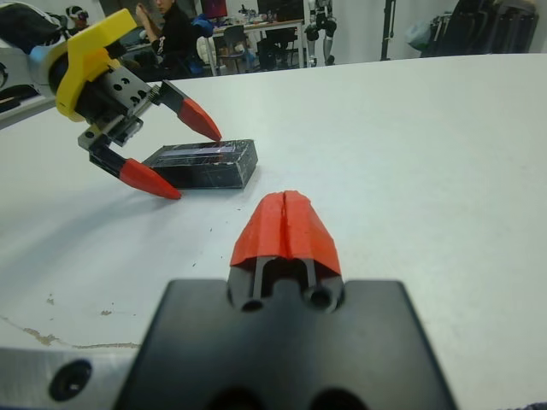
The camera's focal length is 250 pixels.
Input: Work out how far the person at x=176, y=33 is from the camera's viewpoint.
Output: 240.1 cm.
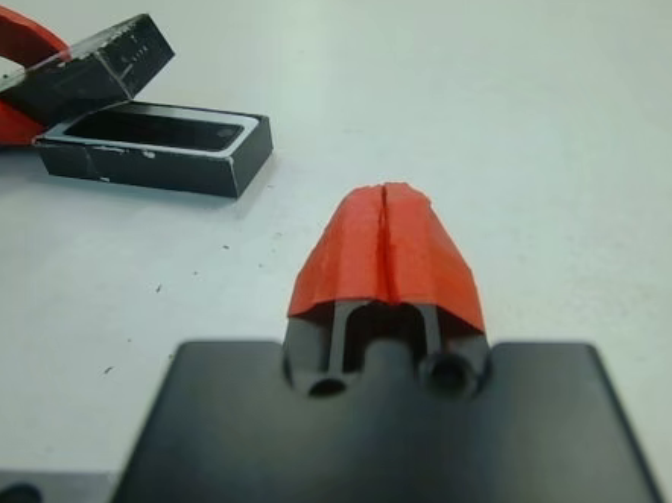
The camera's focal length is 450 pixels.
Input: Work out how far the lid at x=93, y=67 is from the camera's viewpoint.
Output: 23.1 cm.
